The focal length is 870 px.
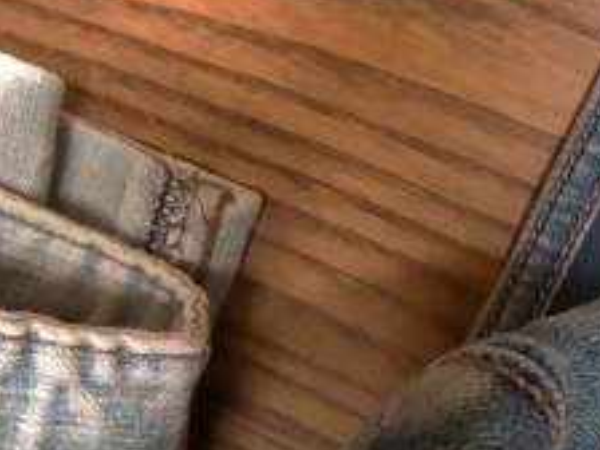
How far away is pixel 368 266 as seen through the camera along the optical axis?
0.517 ft

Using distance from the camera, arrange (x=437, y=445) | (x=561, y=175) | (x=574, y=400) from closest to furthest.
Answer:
1. (x=437, y=445)
2. (x=574, y=400)
3. (x=561, y=175)

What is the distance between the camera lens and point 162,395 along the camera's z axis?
0.12 metres

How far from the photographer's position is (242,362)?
0.16m

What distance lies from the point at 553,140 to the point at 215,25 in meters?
0.07

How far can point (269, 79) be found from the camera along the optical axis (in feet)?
0.54

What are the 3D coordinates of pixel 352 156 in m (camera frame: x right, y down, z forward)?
(0.010, -0.012, 0.159)

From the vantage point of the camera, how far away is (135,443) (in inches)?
4.80

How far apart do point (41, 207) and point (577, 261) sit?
9.1cm

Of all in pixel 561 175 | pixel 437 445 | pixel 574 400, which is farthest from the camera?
pixel 561 175

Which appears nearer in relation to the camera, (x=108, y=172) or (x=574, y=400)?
(x=574, y=400)

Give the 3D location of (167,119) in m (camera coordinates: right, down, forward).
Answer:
(-0.025, -0.019, 0.168)

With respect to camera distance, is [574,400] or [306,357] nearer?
[574,400]

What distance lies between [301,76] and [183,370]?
0.210 ft

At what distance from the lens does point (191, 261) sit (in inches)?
5.93

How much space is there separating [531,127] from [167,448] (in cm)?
8.2

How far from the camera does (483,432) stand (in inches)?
3.77

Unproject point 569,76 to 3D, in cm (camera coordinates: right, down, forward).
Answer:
(4.6, -2.5, 15.1)

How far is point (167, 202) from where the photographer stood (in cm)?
15.1

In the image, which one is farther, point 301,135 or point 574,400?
point 301,135

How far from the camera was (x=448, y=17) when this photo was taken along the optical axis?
0.512 feet

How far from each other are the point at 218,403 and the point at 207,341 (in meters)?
0.04

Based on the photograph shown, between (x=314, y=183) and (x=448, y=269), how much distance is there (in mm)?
29
